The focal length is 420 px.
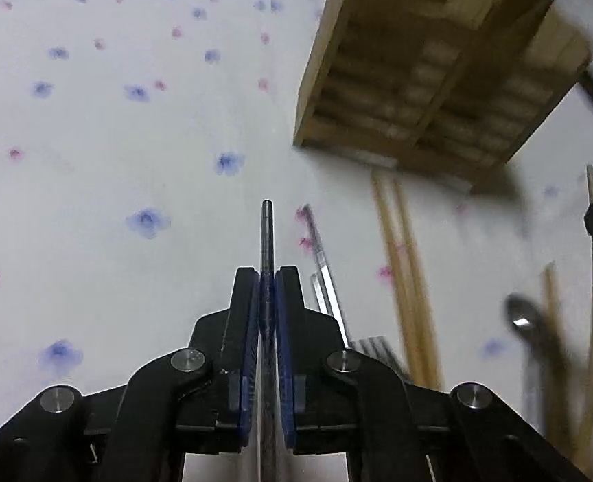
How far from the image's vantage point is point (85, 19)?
259mm

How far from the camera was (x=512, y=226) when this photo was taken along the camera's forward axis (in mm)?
273

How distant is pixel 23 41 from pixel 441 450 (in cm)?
32.5

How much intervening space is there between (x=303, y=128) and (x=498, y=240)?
15.0cm

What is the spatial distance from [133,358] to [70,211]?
0.080 m

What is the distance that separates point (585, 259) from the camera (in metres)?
0.282

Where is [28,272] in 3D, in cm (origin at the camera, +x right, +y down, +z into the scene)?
(-12.2, 1.9, 16.7)

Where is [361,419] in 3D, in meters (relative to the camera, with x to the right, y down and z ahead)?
(0.012, 0.032, 0.069)

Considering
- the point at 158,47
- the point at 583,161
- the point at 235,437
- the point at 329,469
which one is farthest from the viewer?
the point at 583,161

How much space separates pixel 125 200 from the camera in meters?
0.202

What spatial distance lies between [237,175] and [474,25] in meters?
0.148

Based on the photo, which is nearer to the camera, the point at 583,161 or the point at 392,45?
the point at 392,45

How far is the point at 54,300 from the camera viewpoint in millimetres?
167

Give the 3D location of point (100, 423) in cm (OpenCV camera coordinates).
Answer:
(-3.5, 3.5, 6.7)

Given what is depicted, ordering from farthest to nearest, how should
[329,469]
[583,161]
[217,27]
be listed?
1. [583,161]
2. [217,27]
3. [329,469]

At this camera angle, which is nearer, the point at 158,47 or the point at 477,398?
the point at 477,398

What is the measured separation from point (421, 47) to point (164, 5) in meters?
0.219

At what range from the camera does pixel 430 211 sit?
0.258 metres

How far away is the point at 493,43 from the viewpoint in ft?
0.584

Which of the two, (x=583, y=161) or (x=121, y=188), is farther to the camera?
(x=583, y=161)

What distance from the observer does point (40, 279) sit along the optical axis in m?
0.168

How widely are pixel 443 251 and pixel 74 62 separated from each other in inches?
10.45

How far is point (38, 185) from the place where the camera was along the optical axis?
18.9cm
